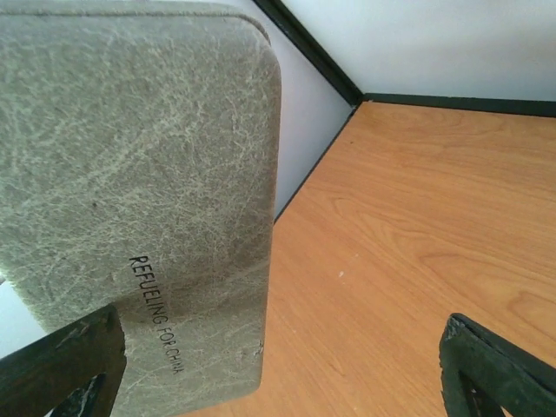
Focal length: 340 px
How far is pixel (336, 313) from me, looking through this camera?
Depth: 451 mm.
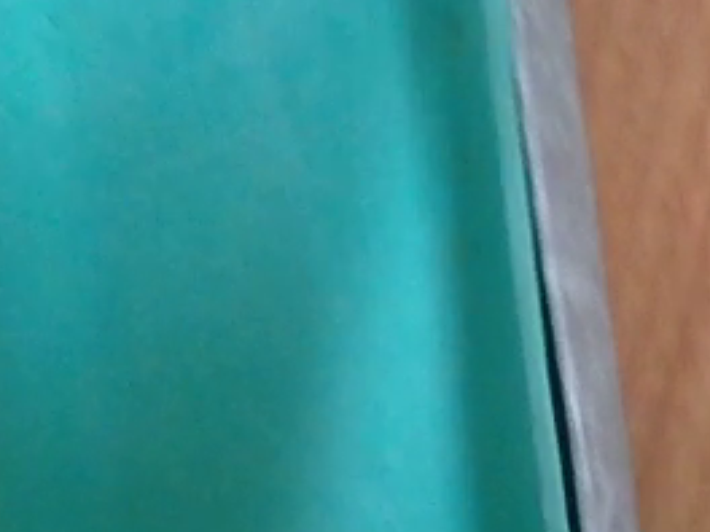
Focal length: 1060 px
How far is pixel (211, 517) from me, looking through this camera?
Depth: 105 mm.
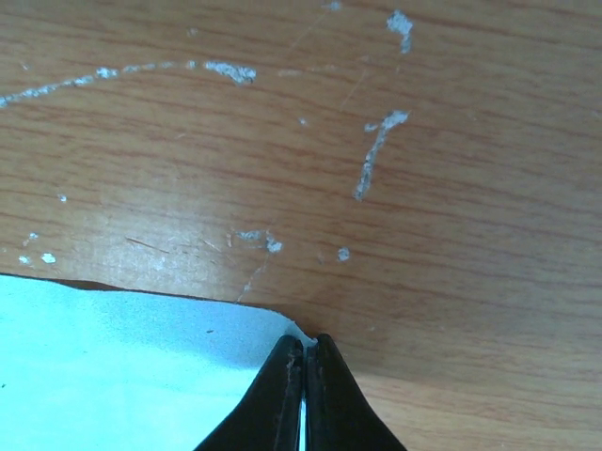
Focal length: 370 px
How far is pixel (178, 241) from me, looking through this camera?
Depth: 88 mm.
